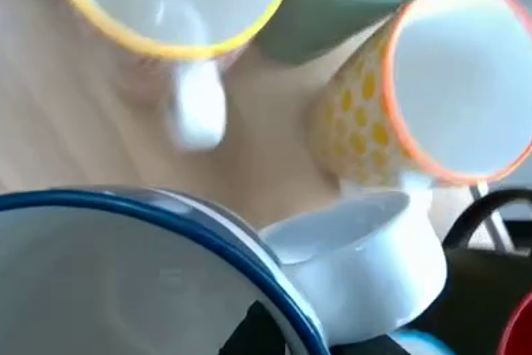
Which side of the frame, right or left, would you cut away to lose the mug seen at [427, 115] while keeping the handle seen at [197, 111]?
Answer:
right
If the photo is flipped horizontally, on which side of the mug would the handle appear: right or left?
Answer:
right
